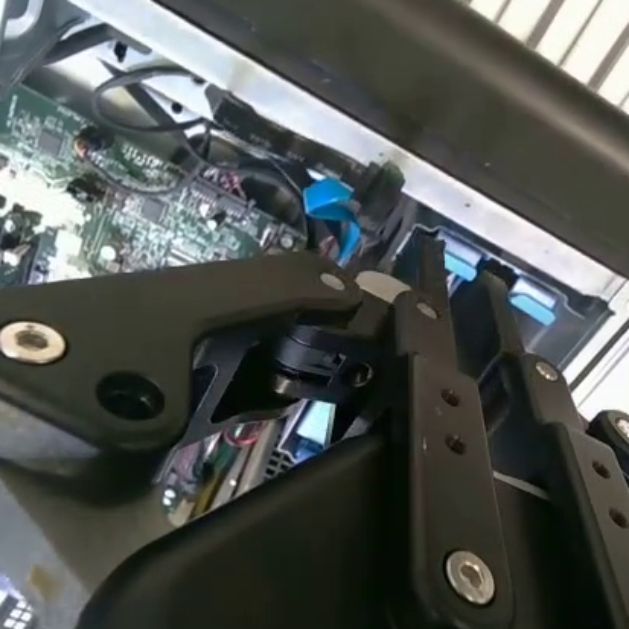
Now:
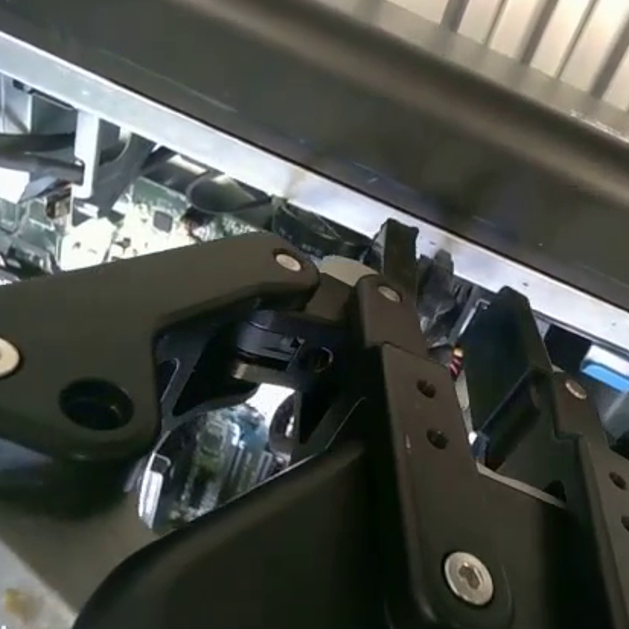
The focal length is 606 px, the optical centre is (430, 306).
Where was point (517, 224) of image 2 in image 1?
[467, 143]
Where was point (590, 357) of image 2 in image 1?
[518, 289]
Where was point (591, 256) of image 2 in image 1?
[534, 182]
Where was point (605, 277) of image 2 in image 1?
[544, 205]
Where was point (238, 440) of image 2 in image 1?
hidden
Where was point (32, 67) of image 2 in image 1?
out of view
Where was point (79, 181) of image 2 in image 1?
out of view
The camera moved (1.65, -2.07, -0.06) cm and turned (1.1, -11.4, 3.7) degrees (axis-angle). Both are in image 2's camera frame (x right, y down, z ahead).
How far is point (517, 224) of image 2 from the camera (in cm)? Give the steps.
Same point in image 1: (467, 143)
Lens distortion: small
Corrected for the turn = (467, 143) rotated by (-1.1, 11.4, -3.7) degrees = (580, 145)
Parallax in y = 145 - 224 = -79 px
Pixels from centre = 145 - 306 = -161 px
Depth = (focal length × move down - pixels from centre × move ahead) / parallax = (606 × (-2.07) - (-161) × (-0.06)) / (-79) = (-1254.42 - 9.66) / (-79) = -1264.08 / (-79) = 16.0 cm
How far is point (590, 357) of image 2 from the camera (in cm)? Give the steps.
Same point in image 1: (518, 289)
Lens distortion: small
Corrected for the turn = (518, 289) rotated by (-1.1, 11.4, -3.7) degrees = (645, 290)
Parallax in y = 290 - 357 = -67 px
Pixels from centre = 290 - 306 = -16 px
Depth = (focal length × move down - pixels from centre × move ahead) / parallax = (606 × (-2.07) - (-16) × (-0.06)) / (-67) = (-1254.42 - 0.96) / (-67) = -1255.38 / (-67) = 18.7 cm
